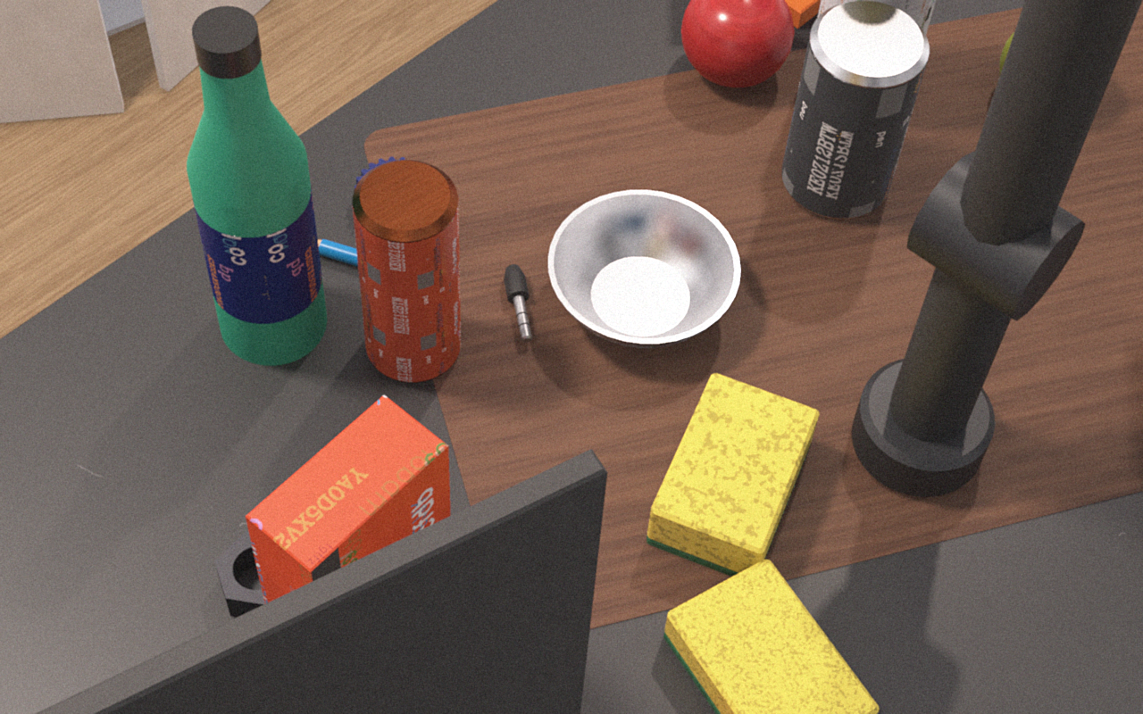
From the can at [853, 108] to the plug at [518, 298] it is 0.214 m.
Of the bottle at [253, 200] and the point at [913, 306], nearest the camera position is the bottle at [253, 200].
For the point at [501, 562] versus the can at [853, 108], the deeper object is the can at [853, 108].
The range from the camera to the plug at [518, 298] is 1.011 m.
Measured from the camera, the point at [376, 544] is 0.759 m away.
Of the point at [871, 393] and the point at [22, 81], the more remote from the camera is the point at [22, 81].
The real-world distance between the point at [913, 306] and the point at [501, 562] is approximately 0.615 m.
